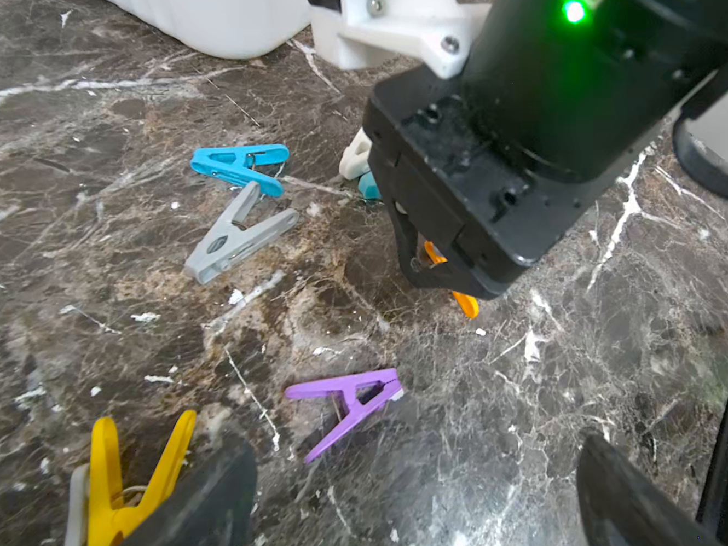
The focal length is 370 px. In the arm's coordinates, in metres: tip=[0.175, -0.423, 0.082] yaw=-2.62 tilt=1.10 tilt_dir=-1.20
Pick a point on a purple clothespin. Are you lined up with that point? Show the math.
Purple clothespin: pixel (347, 406)
Spot straight below the gripper: (362, 482)
Gap right in the image ≈ -0.011 m
Gap up in the image ≈ 0.026 m
Image right, in the arm's axes = (cos(yaw), sin(yaw)) = (cos(-2.62), sin(-2.62)) = (-0.867, -0.498)
Image up, in the arm's axes = (-sin(yaw), cos(yaw)) = (0.498, -0.867)
Move = gap right × image right + gap up × image up = -0.011 × (-0.867, -0.498) + 0.026 × (0.498, -0.867) = (0.022, -0.017) m
Goal = tip + move = (0.175, -0.423) + (0.022, -0.017) = (0.197, -0.440) m
Distance to move = √(0.022² + (-0.017)²) = 0.028 m
Lined up (within 0.02 m)? 0.028 ≥ 0.02, so no
